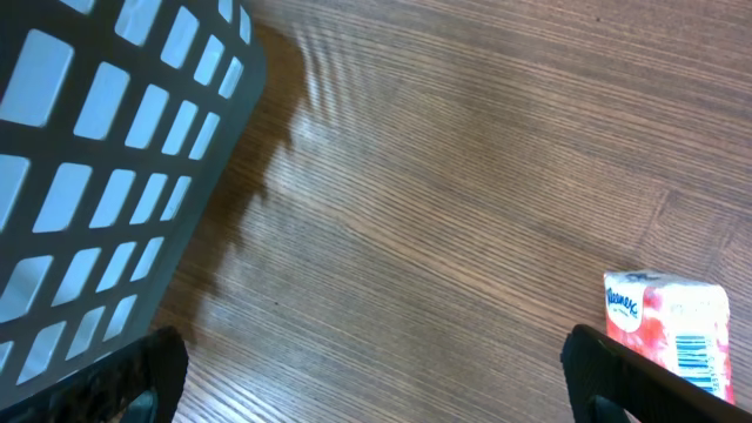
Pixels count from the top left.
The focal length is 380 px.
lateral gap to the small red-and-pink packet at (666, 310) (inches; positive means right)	+4.9
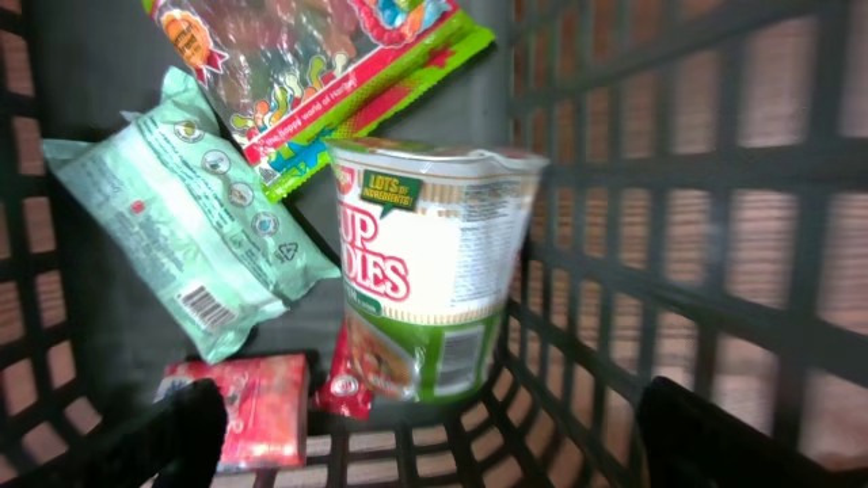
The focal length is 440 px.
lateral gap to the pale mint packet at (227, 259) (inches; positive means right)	-4.0
